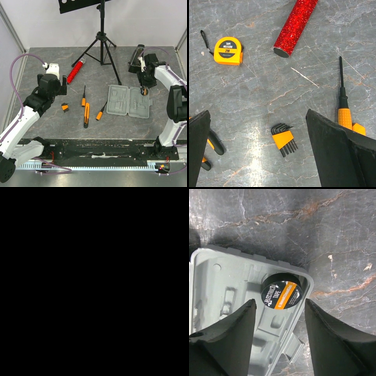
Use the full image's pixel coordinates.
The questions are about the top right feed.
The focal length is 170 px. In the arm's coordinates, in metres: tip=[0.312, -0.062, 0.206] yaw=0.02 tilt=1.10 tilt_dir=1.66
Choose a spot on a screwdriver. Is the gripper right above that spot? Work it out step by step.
Screwdriver: pixel (342, 102)
Going straight down, the gripper lands at: (271, 123)
Error right in the picture: about 0.134 m
Error up in the picture: about 0.038 m
Picture right, in the arm's axes = (cos(yaw), sin(yaw)) = (cos(0.02), sin(0.02)) = (1.000, 0.020)
Picture up, in the arm's axes = (-sin(yaw), cos(yaw)) = (-0.020, 1.000)
Move = error right * picture right + error up * picture up = 0.134 * (1.000, 0.020) + 0.038 * (-0.020, 1.000) = (0.133, 0.041) m
Goal = tip + move = (0.312, -0.062) + (0.133, 0.041) = (0.445, -0.021) m
Length of the move = sqrt(0.133^2 + 0.041^2) = 0.139 m
Lined up (within 0.02 m)? 0.139 >= 0.02, so no
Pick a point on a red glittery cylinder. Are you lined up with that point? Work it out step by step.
Red glittery cylinder: pixel (295, 23)
Going straight down, the gripper lands at: (271, 123)
Error right in the picture: about 0.052 m
Error up in the picture: about 0.192 m
Picture right, in the arm's axes = (cos(yaw), sin(yaw)) = (cos(0.02), sin(0.02)) = (1.000, 0.020)
Picture up, in the arm's axes = (-sin(yaw), cos(yaw)) = (-0.020, 1.000)
Move = error right * picture right + error up * picture up = 0.052 * (1.000, 0.020) + 0.192 * (-0.020, 1.000) = (0.048, 0.193) m
Goal = tip + move = (0.312, -0.062) + (0.048, 0.193) = (0.360, 0.131) m
Length of the move = sqrt(0.048^2 + 0.193^2) = 0.199 m
Lined up (within 0.02 m)? 0.199 >= 0.02, so no
